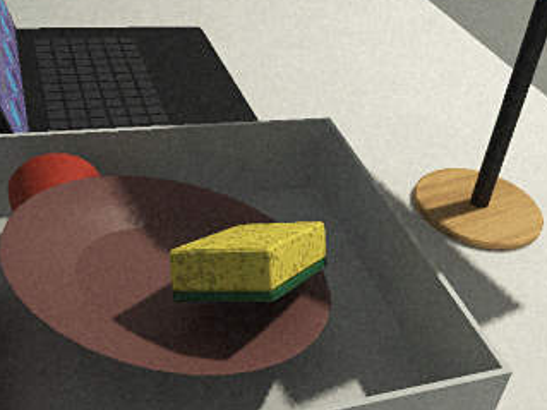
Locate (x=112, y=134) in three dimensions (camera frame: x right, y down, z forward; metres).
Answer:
(-0.127, -0.056, 0.567)

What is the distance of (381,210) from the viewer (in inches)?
21.00

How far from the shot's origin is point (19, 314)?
49.5 cm

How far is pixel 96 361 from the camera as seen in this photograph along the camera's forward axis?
1.538ft

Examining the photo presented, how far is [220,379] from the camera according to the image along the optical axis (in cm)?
46.5

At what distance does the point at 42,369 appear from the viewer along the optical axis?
1.506 ft

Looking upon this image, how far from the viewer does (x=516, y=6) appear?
2.643m

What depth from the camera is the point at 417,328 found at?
495 millimetres

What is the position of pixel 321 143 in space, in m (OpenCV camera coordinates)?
(0.044, -0.056, 0.634)

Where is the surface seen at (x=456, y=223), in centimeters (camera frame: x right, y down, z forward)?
(16.8, 1.7, 62.9)

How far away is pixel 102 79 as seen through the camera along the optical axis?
30.19 inches

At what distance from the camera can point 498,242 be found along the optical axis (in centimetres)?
61.2
